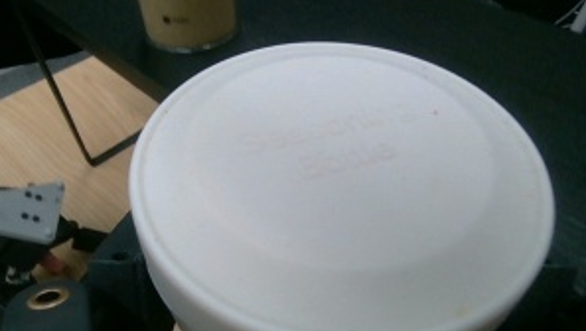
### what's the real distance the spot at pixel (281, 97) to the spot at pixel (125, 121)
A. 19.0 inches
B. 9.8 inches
A.

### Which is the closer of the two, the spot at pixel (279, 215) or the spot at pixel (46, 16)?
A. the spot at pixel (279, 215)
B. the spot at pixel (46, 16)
A.

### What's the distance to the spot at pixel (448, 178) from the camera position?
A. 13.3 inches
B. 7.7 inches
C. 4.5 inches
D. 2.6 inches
D.

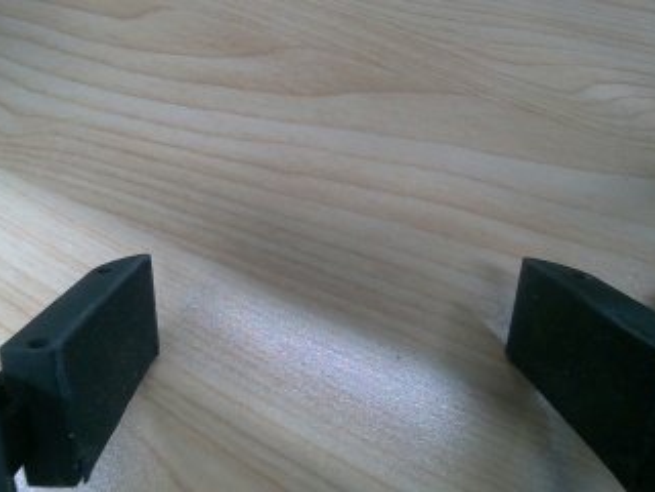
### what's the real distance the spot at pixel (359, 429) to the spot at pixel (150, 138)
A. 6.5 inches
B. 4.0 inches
B.

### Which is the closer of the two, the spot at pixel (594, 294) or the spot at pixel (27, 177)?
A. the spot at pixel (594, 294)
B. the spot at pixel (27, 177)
A.

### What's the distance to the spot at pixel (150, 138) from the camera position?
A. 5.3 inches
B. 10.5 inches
A.

